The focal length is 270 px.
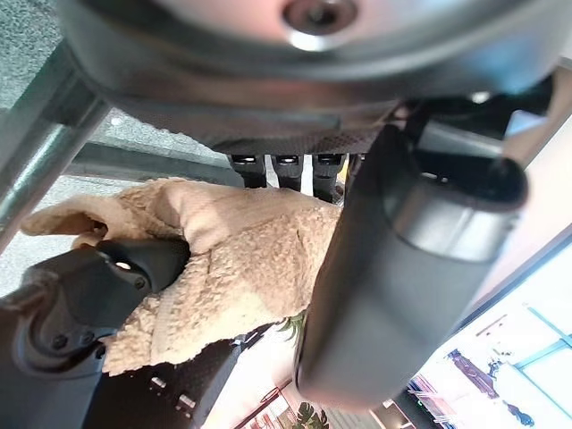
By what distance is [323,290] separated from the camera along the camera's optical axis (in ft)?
0.230

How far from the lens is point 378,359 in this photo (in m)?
0.069

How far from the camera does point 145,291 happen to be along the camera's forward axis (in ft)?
0.315

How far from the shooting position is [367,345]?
0.067m

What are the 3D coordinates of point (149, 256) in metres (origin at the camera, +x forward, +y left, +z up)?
(0.097, 0.054, -0.011)

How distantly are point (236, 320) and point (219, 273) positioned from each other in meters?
0.021

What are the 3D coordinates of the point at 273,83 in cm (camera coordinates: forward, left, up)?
(4.9, 0.5, 2.6)

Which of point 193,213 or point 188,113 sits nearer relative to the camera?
point 188,113

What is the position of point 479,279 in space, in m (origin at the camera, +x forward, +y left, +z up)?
(0.050, -0.033, -0.010)

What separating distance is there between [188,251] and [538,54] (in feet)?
0.371

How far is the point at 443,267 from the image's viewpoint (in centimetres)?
5.0

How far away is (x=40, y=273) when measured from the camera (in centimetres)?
7.4

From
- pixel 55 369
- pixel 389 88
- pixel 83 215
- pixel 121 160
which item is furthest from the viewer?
pixel 121 160

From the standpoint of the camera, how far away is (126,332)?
0.099m

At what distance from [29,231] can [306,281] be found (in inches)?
4.00

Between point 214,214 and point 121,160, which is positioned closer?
point 214,214

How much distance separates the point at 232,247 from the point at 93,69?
70mm

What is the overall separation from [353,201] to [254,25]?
37 mm

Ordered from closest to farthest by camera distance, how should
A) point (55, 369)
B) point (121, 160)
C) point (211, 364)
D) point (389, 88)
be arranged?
point (389, 88), point (55, 369), point (211, 364), point (121, 160)

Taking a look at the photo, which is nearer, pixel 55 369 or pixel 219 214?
pixel 55 369

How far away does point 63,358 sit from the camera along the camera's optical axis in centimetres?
7.6

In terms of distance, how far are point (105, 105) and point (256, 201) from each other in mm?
223

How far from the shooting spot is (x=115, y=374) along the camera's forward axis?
0.100 metres
